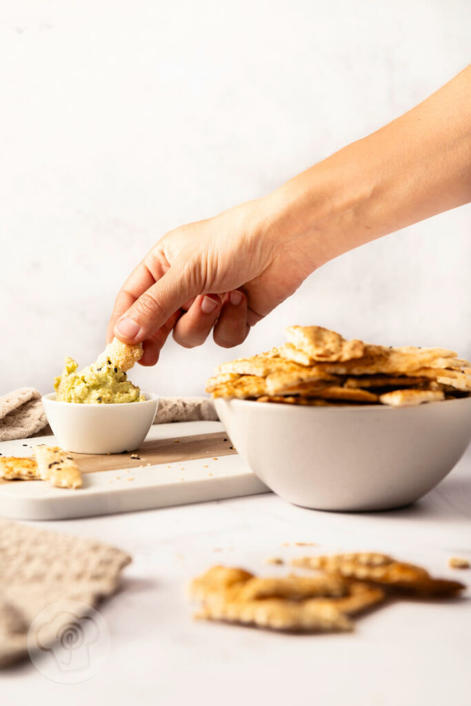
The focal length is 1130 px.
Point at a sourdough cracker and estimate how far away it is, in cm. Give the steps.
Pixel: (381, 571)
Opposite edges: (293, 559), (464, 587)
Apparent span = √((464 − 293)² + (587 − 559)²) = 173 px
Real span ≈ 8.8 cm
Distance = focal length × real span / apparent span = 1130 × 8.8 / 173 = 57.5 cm
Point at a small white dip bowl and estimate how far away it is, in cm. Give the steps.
Pixel: (100, 423)
Opposite edges: (49, 423), (151, 423)
Apparent span = 151 − 49 = 102 px
Real span ≈ 7.4 cm
Distance = focal length × real span / apparent span = 1130 × 7.4 / 102 = 82.0 cm
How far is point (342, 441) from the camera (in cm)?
66.2
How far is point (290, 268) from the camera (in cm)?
91.6
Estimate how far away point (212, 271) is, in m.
0.861
